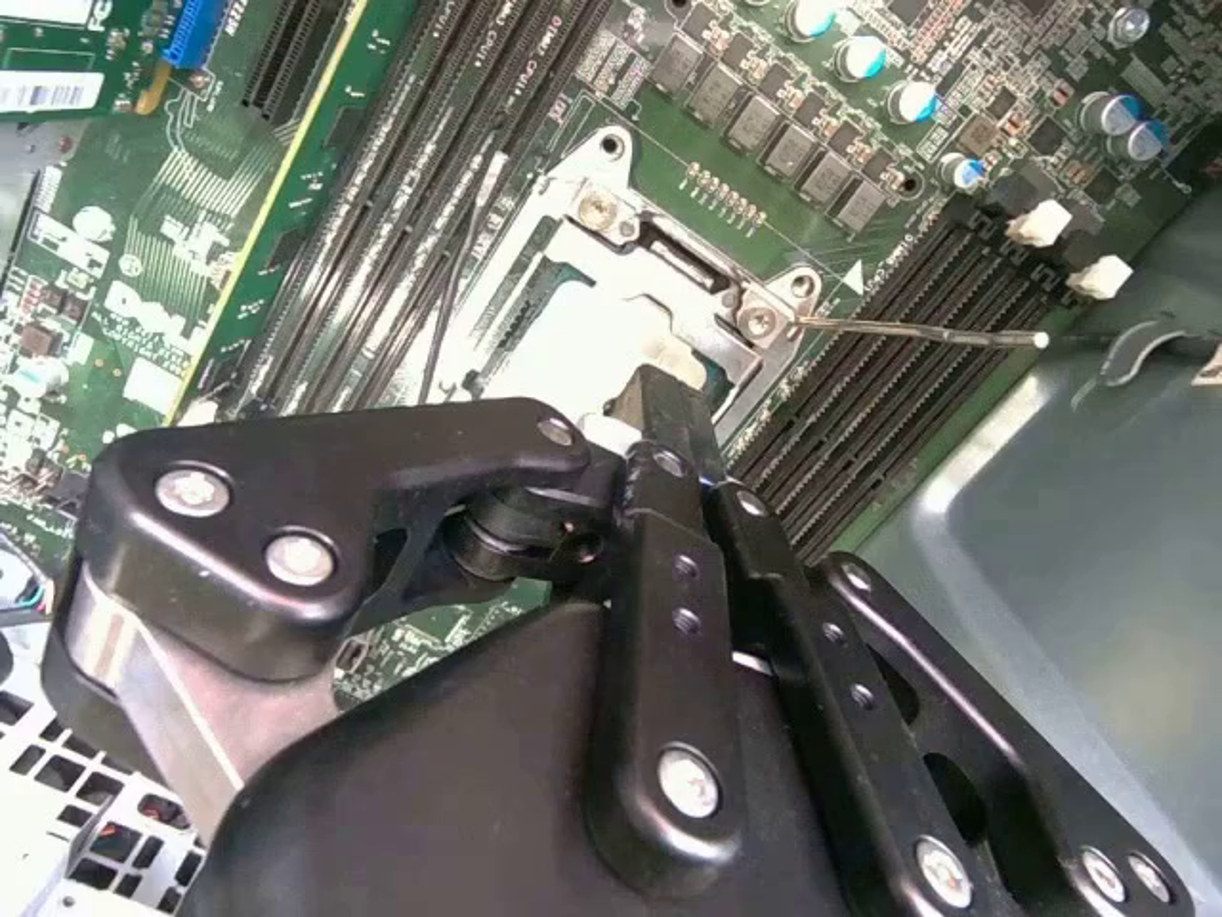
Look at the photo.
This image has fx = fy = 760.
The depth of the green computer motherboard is 14.8 centimeters.
